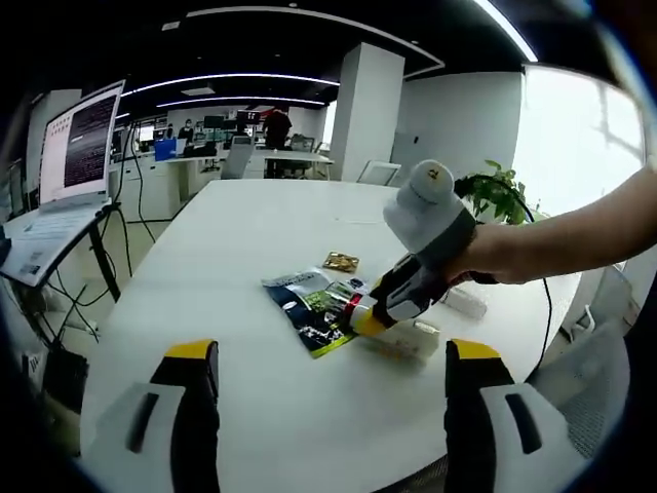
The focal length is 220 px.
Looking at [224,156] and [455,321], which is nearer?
[455,321]

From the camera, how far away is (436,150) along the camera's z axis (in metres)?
2.783

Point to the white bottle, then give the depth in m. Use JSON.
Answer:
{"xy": [412, 339], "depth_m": 0.238}

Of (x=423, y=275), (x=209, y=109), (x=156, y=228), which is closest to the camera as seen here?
(x=423, y=275)

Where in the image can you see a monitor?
(80, 144)

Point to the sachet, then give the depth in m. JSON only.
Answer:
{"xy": [306, 308], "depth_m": 0.300}

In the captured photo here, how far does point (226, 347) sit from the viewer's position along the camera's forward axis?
8.63 inches

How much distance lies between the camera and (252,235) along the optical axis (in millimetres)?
484

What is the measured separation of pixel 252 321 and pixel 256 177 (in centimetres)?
227.0

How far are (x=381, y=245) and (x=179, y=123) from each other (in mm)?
7536

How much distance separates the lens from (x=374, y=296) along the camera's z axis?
0.930ft

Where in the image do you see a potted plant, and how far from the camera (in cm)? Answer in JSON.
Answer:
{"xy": [495, 190], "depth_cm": 78.5}

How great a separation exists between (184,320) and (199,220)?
380mm

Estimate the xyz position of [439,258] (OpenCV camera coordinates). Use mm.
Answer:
(91, 10, 171)

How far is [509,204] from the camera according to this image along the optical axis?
75.6cm

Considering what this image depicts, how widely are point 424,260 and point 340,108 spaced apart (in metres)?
3.281

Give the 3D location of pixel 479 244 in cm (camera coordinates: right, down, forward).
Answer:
(12.3, -0.1, 15.2)

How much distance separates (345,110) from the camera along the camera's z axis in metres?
2.627

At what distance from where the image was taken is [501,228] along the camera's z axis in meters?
0.147

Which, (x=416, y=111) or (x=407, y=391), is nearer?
(x=407, y=391)

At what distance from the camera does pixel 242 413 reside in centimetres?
15.2
